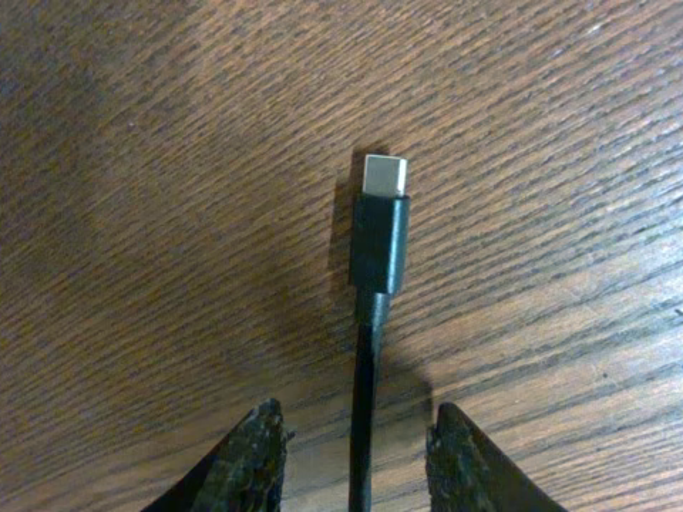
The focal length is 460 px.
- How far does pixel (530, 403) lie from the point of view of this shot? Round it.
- 4 in.
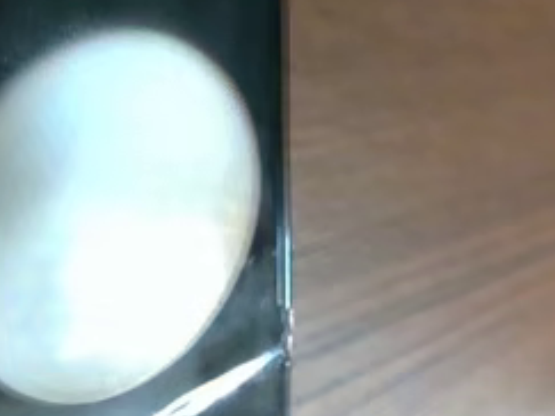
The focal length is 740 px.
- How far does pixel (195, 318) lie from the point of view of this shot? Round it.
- 5 in.
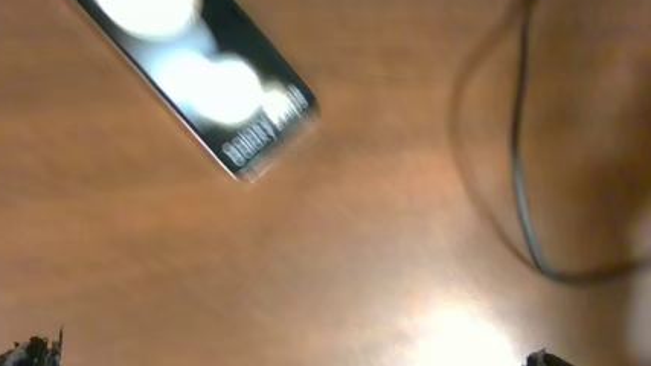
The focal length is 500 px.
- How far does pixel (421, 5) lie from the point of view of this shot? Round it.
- 14 in.
